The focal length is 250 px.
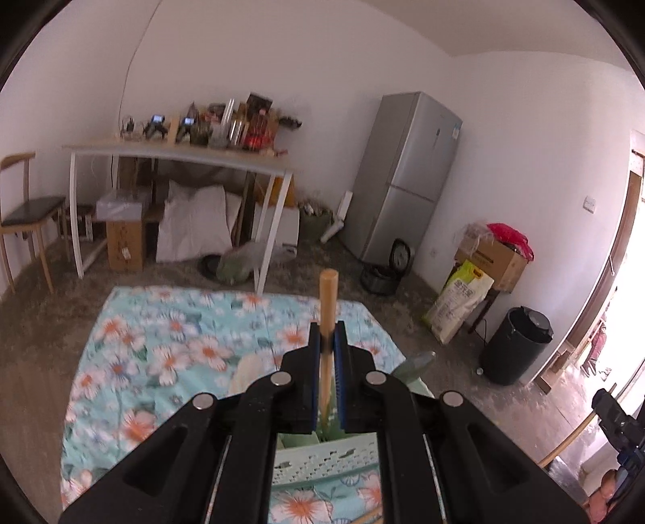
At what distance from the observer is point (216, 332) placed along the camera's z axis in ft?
1.15

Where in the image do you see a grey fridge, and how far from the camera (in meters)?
(407, 173), 1.814 meters

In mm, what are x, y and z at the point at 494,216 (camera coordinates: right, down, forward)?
(1340, -428, 1569)

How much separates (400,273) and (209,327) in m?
1.57

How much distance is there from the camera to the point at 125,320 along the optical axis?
0.992ft

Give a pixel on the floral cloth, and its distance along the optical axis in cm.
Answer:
(161, 355), 27.2 cm

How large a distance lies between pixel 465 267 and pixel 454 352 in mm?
550

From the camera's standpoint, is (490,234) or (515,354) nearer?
(515,354)

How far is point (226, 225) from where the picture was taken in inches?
58.96

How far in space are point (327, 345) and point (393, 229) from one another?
6.783 ft

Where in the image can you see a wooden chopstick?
(327, 298)

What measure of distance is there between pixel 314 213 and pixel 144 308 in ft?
6.04

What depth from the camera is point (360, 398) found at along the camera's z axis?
7.4 centimetres

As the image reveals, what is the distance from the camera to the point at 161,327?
12.29 inches

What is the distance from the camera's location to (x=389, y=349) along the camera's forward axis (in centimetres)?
45.7

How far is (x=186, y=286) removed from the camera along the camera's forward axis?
1173mm

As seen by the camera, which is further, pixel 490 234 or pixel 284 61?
pixel 284 61

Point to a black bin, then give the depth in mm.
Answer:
[515, 346], 1027 mm

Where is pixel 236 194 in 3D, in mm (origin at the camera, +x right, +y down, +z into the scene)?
(-585, -522, 1558)

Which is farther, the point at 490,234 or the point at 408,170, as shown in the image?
the point at 408,170

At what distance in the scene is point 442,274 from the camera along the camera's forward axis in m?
2.04

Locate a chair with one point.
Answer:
[28,217]

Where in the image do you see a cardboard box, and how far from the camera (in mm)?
[491, 258], 1320 mm
